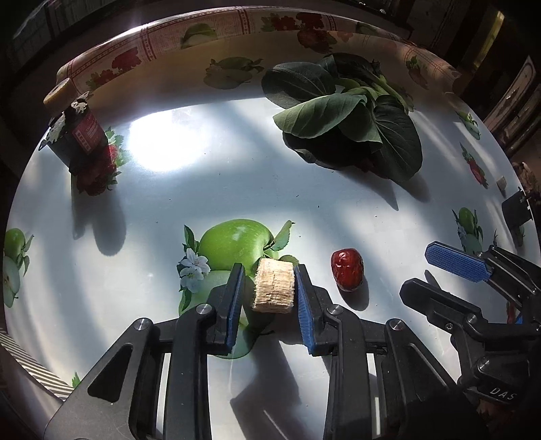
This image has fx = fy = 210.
grip width for the pale cut chunk = 20 mm
camera range to the red date = 117 mm
distance from the red date seen at <346, 262> to the pale cut chunk seen at <275, 278> = 46 mm
